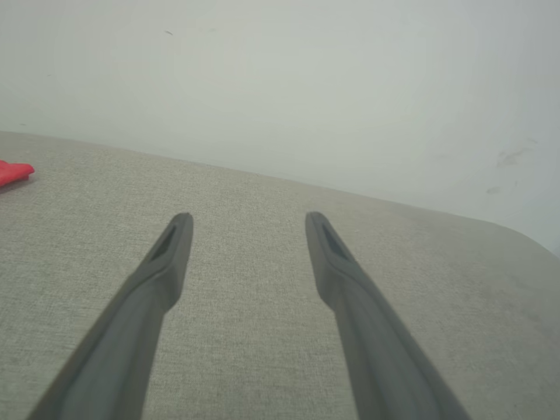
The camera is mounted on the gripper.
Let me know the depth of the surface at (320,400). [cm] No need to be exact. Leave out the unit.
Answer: 20
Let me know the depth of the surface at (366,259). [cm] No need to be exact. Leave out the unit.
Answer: 34
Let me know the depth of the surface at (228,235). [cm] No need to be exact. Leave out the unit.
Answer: 30
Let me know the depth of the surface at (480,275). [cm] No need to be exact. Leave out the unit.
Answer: 40
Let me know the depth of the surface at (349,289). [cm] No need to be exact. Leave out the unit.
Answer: 7
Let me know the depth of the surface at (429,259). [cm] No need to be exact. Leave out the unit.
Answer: 39
